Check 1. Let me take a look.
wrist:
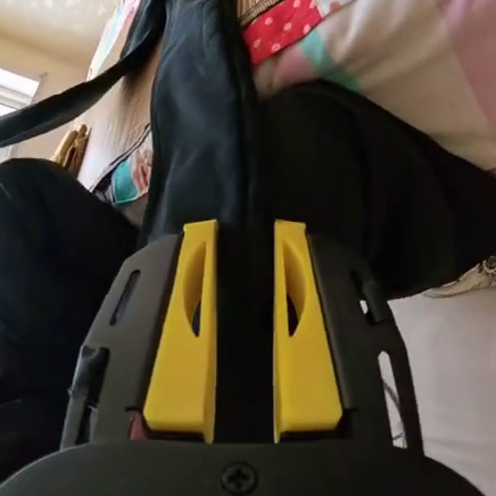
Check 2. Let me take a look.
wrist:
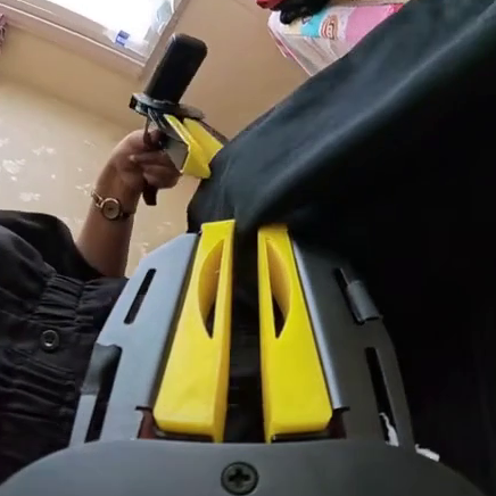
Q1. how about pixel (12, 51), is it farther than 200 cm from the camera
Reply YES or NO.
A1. NO

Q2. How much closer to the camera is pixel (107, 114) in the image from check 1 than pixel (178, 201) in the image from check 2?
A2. 47.9 cm

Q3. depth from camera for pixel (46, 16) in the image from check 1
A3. 145.9 cm

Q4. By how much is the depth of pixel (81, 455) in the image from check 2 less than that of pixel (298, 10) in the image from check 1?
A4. 14.7 cm

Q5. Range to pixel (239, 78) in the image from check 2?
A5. 132.7 cm

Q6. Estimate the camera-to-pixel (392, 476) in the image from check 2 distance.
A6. 4.5 cm

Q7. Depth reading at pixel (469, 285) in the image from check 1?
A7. 46.3 cm

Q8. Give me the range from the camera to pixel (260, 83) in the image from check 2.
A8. 135.7 cm

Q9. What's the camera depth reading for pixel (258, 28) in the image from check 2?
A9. 120.7 cm

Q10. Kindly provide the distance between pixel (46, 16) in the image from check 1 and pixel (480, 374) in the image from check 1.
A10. 258.2 cm

